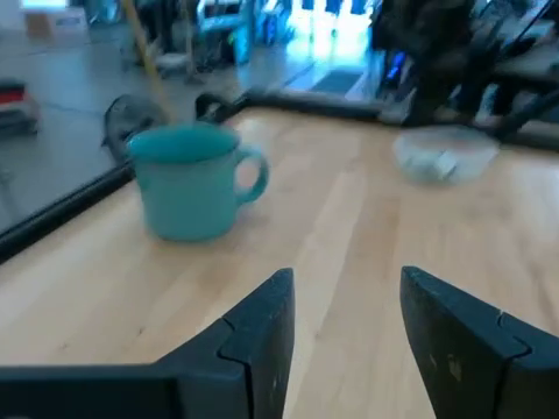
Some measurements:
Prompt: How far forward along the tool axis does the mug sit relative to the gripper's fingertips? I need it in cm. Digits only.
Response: 24.6

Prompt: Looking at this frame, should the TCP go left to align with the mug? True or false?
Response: true

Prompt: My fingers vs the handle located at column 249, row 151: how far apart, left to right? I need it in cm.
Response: 7.7 left

